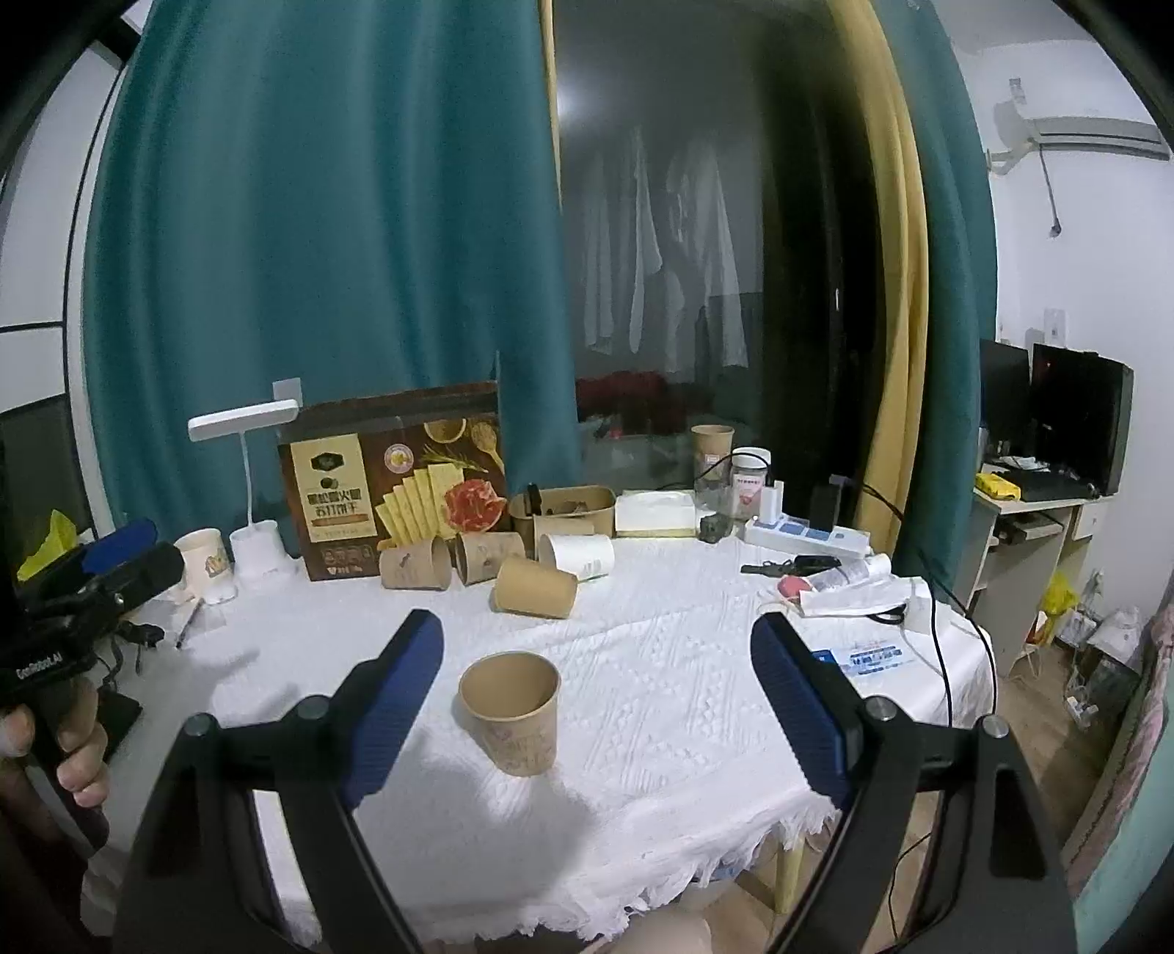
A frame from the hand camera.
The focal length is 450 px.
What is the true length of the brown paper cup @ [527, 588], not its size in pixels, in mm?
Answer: 91
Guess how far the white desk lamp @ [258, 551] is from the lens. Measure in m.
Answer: 0.571
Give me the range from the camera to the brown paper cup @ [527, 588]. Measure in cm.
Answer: 50.1
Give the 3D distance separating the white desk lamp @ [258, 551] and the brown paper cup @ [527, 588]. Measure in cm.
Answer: 46.8
